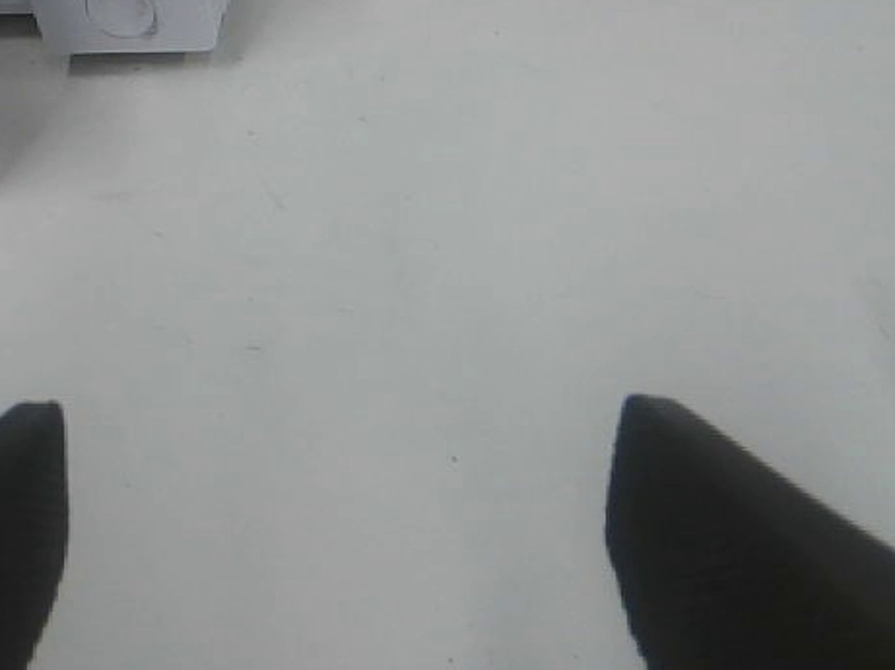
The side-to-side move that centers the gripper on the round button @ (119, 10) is 10.4 cm to the left.
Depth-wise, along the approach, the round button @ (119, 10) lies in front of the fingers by 40.5 cm.
